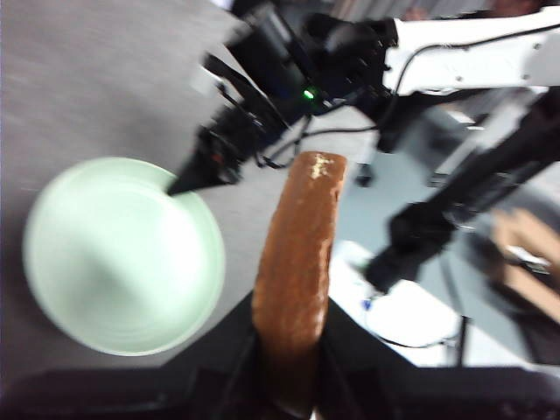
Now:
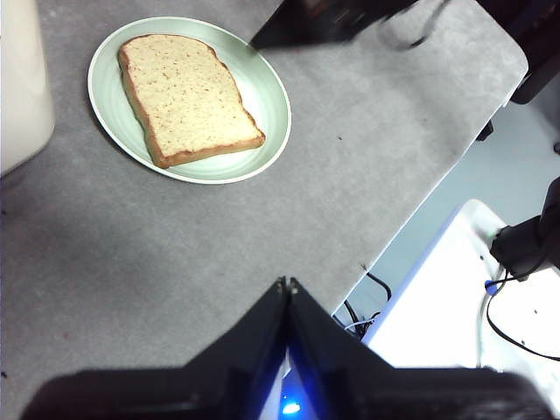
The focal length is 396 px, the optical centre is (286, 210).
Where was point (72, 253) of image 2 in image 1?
[22, 347]
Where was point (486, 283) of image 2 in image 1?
[365, 302]
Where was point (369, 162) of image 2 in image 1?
[260, 227]
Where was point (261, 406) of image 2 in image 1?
on the gripper
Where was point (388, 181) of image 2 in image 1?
hidden
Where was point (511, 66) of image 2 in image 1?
[359, 134]
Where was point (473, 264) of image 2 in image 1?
[352, 290]
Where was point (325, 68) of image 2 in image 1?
hidden
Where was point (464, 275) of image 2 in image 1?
[346, 300]
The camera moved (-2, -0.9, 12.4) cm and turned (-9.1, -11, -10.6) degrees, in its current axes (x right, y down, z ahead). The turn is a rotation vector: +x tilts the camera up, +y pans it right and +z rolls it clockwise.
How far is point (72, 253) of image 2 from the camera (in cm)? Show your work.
Same point in image 1: (22, 347)
Lens distortion: small
With the camera's turn undone = (22, 347) rotated by (9.1, 11, 10.6) degrees = (114, 233)
Shift in x = 114 − 72 = 42 px
Pixels from centre = 114 − 286 = -172 px
Depth = (focal length × move right − pixels from centre × move ahead) ÷ shift = (396 × (-2) − (-172) × 12.4) ÷ 42 = (-792 − (-2132.8)) ÷ 42 = 1340.8 ÷ 42 = 31.9 cm
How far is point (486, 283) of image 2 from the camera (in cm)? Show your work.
Same point in image 1: (365, 302)
Lens distortion: small
With the camera's turn undone = (365, 302) rotated by (9.1, 11, 10.6) degrees = (431, 261)
Shift in x = 431 − 486 = -55 px
Pixels from centre = 431 − 286 = 145 px
Depth = (focal length × move right − pixels from centre × move ahead) ÷ shift = (396 × (-2) − 145 × 12.4) ÷ (-55) = (-792 − 1798) ÷ (-55) = -2590 ÷ (-55) = 47.1 cm
